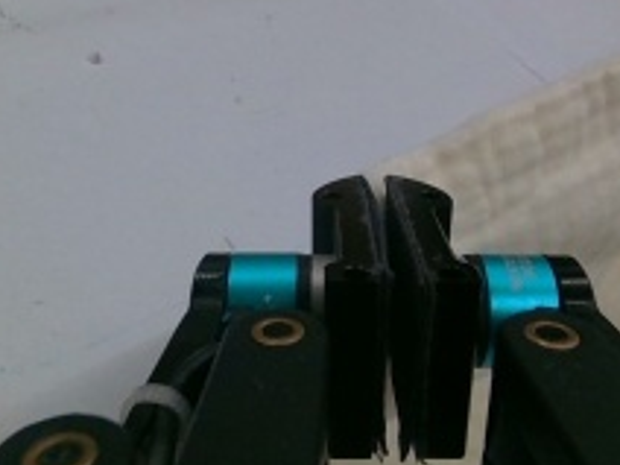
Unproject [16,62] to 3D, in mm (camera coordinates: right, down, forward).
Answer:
(-112, -65, 238)

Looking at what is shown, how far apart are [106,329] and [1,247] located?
42 mm

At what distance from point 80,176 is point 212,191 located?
0.044 meters

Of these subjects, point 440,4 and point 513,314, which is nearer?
point 513,314

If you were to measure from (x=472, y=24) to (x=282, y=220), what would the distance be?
0.179m

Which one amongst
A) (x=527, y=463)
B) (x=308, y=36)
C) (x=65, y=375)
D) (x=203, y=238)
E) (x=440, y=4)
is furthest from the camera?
(x=440, y=4)

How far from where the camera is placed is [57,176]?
8.27 inches

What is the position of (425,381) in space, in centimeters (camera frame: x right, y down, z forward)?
(1.4, 1.9, 8.0)

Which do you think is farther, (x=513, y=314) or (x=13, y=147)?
(x=13, y=147)

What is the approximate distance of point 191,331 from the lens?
0.263ft

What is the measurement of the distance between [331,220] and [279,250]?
0.378ft

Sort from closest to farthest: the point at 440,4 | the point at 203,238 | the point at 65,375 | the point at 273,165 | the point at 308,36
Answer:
the point at 65,375 → the point at 203,238 → the point at 273,165 → the point at 308,36 → the point at 440,4

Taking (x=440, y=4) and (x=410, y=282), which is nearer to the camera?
(x=410, y=282)

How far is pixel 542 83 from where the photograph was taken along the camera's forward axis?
1.012 ft

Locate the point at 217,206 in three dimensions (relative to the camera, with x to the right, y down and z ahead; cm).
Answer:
(-3.1, -0.9, 21.7)

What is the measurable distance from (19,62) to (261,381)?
0.720ft

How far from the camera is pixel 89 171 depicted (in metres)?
0.214

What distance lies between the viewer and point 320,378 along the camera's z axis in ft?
0.210

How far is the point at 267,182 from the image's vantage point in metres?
0.228

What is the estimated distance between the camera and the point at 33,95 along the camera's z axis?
230 mm

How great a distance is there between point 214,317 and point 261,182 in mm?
148

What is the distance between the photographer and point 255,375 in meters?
0.064

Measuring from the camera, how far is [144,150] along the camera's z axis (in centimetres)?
22.6
